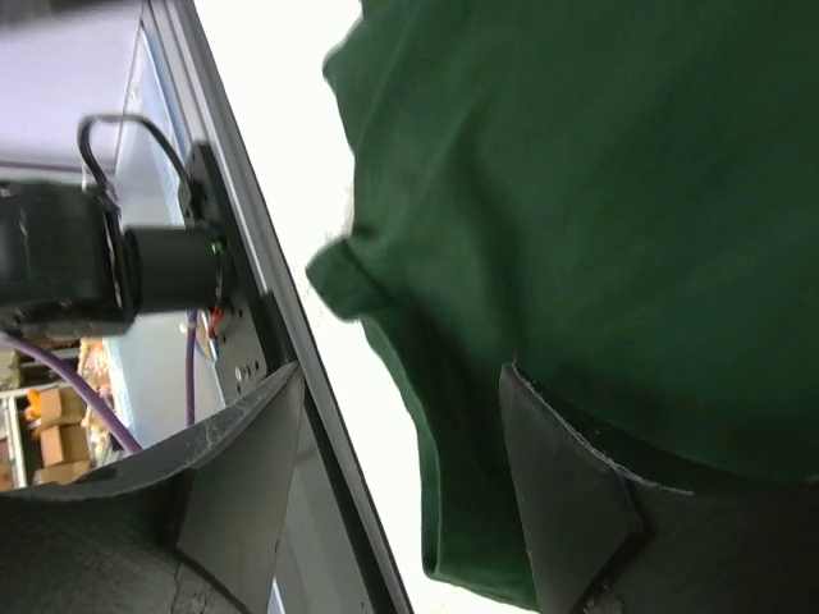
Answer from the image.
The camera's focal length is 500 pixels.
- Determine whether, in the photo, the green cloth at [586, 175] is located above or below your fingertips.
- above
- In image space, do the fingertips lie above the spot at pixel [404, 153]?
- no
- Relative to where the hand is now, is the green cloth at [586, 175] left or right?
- right
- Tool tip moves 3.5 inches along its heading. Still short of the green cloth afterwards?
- no
